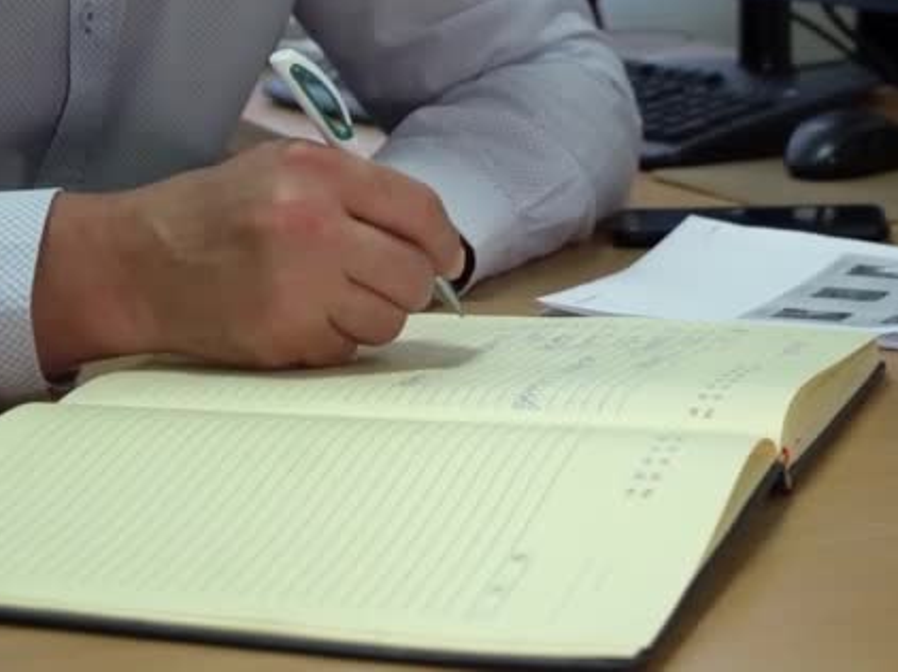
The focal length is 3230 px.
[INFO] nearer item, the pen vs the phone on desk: pen
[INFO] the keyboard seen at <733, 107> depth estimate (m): 1.71
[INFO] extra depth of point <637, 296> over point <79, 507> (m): 0.25
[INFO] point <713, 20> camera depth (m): 2.21
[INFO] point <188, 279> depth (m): 1.19
